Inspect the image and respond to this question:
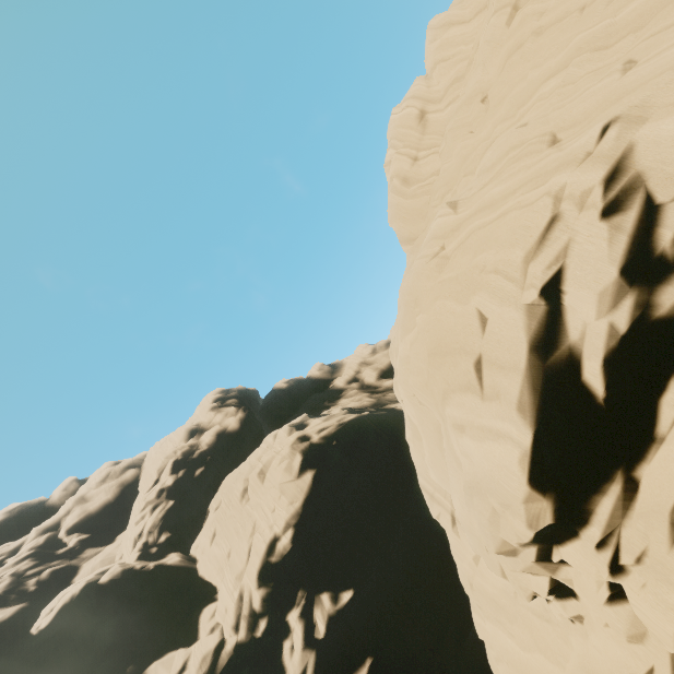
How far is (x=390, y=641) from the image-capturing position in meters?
38.1

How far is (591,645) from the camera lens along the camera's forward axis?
12046mm

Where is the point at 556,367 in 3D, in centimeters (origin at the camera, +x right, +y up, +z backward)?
(563, -79, -892)

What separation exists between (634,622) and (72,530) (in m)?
86.3

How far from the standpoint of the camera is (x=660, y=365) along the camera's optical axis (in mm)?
8368

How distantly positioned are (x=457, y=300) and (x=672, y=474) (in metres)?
6.50

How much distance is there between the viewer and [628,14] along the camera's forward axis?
35.2 ft

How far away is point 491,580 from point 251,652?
36880 mm

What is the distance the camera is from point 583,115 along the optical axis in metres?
9.80

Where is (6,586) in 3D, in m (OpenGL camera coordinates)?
(-52.59, -39.59, -56.05)

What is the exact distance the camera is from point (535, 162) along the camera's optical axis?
10.0 meters

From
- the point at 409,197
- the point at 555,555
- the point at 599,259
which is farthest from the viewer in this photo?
the point at 409,197

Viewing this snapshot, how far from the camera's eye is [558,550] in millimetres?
10222

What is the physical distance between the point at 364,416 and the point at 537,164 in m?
50.8

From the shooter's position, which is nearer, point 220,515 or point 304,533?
point 304,533

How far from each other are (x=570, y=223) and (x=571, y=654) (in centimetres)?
1633

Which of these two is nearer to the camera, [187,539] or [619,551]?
[619,551]

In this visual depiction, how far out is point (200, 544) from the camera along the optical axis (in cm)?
5193

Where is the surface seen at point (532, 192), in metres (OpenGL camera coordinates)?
(5.22, 3.85, -9.28)

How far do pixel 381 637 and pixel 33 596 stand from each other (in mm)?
54430

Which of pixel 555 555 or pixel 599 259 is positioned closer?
pixel 599 259

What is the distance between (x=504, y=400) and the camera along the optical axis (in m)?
9.19

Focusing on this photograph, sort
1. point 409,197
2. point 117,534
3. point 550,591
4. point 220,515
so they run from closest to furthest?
point 550,591 → point 409,197 → point 220,515 → point 117,534
